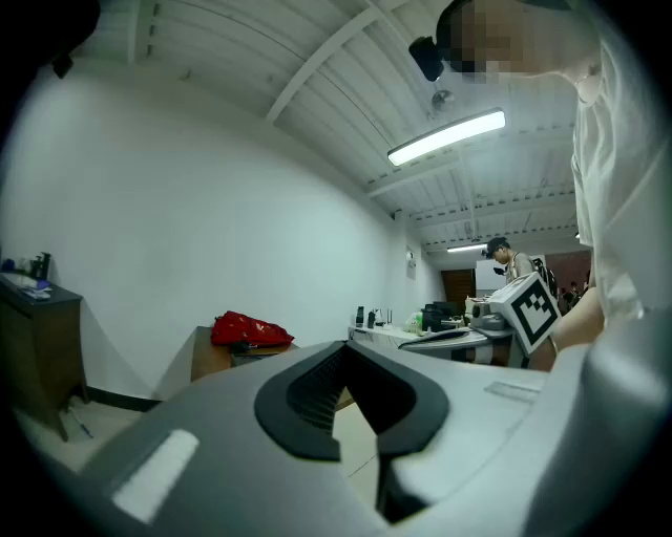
Along the viewing direction, how far away is pixel (397, 130)? No need to be exact. Reply in plain English.
=> The z-distance from the camera to pixel (397, 130) is 1.4 m.
Distance to pixel (350, 292) exceeds distance to pixel (202, 316) by how much? No need to be exact. Reply in plain English.
=> The extra depth of pixel (350, 292) over pixel (202, 316) is 1.1 m.
So which is further, pixel (404, 303) or pixel (275, 163)? Reply in plain English.
=> Between pixel (404, 303) and pixel (275, 163), the one lying at greater depth is pixel (404, 303).
pixel (289, 318) vs pixel (406, 202), which is further away
Reply in plain English.
=> Given pixel (289, 318) and pixel (406, 202), the farther one from the lens is pixel (406, 202).
